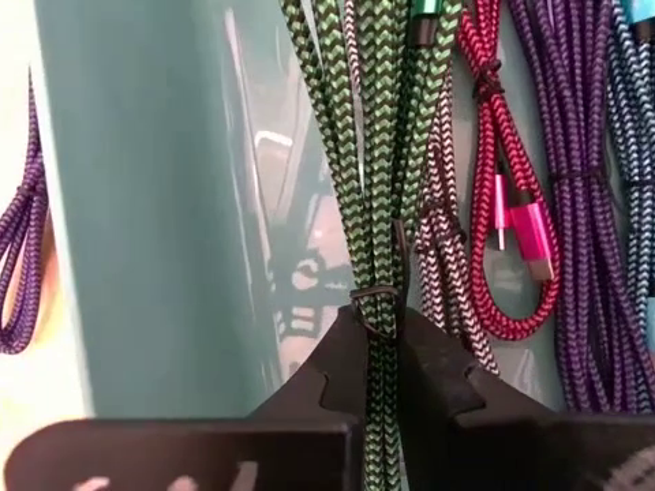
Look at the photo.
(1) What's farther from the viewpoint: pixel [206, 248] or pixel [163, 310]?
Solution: pixel [206, 248]
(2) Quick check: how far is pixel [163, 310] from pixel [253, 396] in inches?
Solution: ~2.2 inches
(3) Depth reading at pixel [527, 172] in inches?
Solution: ~5.3 inches
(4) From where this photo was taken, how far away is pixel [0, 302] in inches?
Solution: ~7.0 inches
